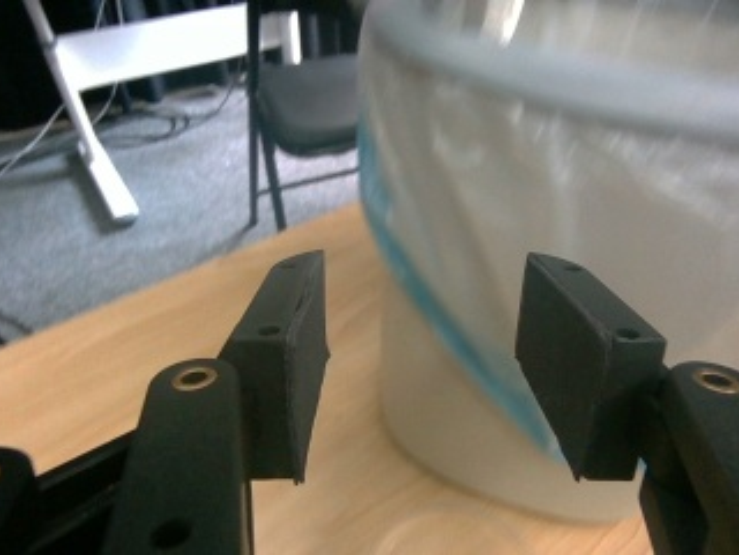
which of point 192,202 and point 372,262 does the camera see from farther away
Point 192,202.
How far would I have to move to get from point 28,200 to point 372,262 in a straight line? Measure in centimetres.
149.3 cm.
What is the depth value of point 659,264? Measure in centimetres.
12.9 cm.
